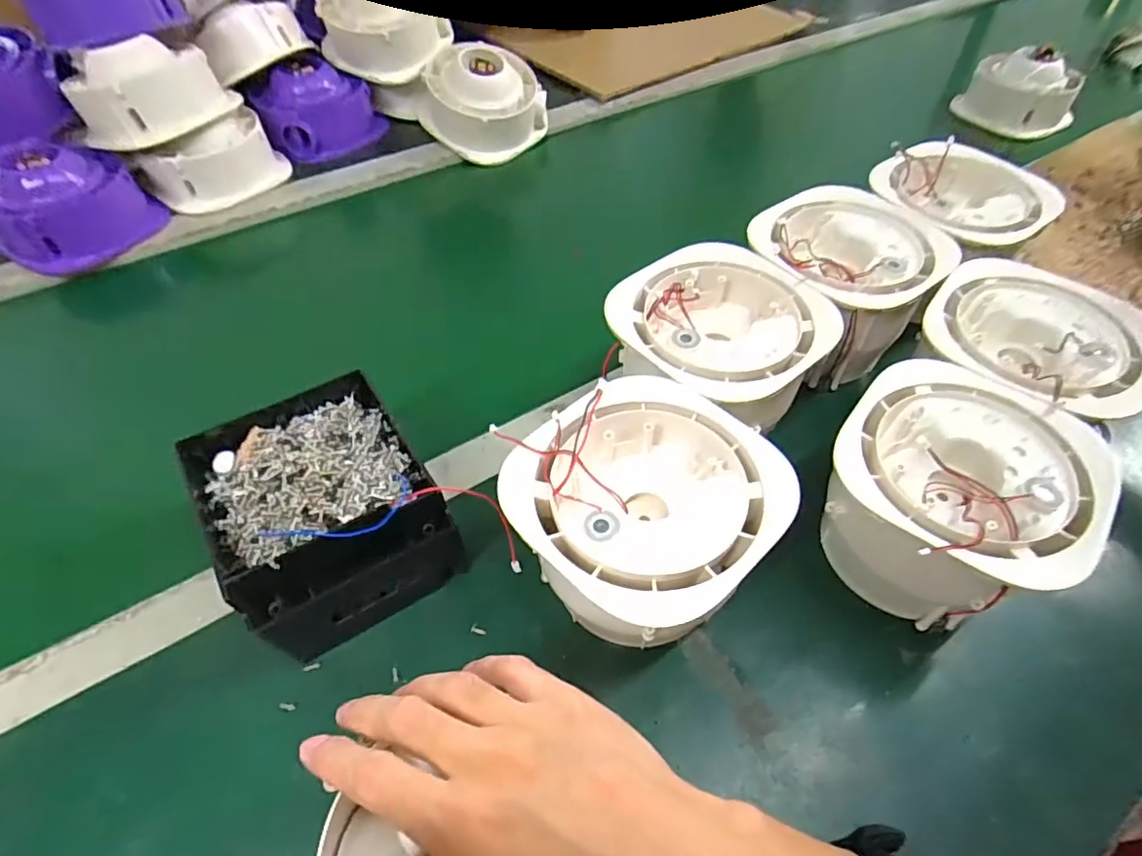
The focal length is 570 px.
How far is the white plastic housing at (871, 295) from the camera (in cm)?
48.4
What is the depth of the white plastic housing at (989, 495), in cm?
35.6
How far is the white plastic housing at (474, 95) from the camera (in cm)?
70.6
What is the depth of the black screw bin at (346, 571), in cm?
36.5
